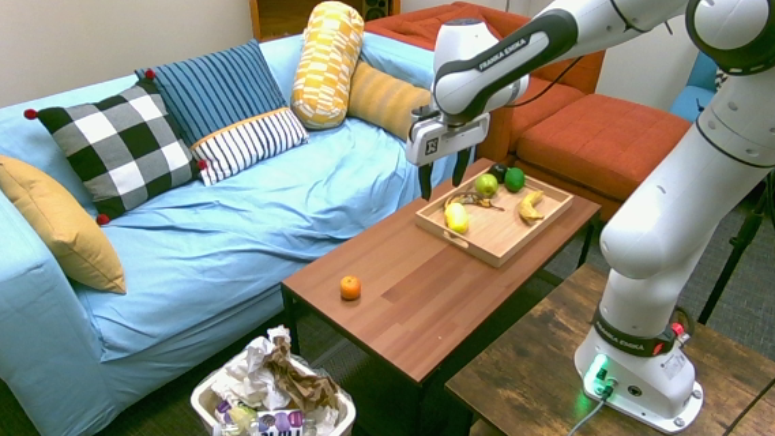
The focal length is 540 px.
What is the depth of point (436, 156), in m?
1.048
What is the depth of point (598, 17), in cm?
72.0
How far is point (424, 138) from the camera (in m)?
1.000
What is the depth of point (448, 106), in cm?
87.0
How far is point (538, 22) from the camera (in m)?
0.746
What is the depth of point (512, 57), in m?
0.783
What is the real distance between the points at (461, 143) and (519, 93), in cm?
18.2
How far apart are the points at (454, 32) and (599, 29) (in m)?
0.268
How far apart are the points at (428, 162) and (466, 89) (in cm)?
23.5
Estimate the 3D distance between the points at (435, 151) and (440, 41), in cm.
20.4
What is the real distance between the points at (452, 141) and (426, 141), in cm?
7.5
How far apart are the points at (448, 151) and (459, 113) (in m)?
0.203
